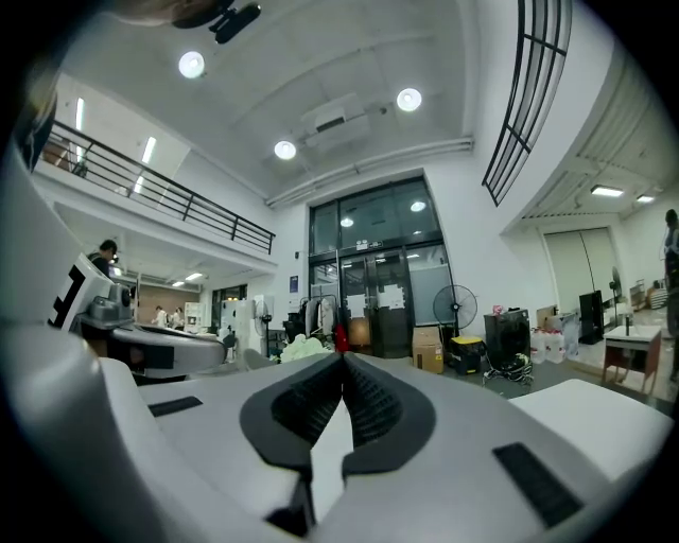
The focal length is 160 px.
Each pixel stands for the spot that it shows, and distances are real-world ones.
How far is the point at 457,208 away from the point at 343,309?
3917mm

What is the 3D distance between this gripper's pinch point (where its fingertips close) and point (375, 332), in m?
4.05

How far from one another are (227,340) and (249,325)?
1.09 metres

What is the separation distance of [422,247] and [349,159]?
3.62 m

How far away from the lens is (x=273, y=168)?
484.6cm

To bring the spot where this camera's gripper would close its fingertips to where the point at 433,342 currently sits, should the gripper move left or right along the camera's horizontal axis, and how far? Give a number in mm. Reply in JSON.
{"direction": "right", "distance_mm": 1653}

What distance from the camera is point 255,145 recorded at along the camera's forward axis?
385.5 centimetres

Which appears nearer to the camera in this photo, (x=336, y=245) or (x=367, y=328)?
(x=367, y=328)

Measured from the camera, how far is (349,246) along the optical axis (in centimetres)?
464.1

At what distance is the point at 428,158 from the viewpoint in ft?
12.35

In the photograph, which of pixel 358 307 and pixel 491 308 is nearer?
pixel 491 308

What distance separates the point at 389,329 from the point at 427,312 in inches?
38.10

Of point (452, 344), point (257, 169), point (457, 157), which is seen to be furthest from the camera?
point (257, 169)

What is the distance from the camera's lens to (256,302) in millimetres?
4758

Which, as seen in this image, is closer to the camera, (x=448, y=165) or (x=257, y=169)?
(x=448, y=165)

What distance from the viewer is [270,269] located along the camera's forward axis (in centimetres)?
485.4

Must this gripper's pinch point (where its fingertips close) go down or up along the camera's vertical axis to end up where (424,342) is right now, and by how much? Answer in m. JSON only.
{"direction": "down", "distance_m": 1.195}

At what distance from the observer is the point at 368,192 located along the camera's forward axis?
474.3cm

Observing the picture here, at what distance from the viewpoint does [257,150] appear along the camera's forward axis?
4020mm

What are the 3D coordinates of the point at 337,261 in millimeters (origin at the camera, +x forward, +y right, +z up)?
(4558, -182, 406)

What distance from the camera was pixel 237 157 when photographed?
12.953 feet

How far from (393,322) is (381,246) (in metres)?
1.95

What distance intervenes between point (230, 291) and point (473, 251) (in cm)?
860.7

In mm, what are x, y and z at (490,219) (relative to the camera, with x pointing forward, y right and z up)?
(2906, 3460, 1344)

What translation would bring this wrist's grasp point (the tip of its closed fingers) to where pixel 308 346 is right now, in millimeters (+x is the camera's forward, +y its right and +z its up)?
(424, -120, -195)

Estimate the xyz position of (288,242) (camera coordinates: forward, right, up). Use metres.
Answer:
(5.122, -1.870, 1.109)

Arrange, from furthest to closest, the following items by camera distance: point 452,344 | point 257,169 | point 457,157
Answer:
point 257,169 → point 457,157 → point 452,344
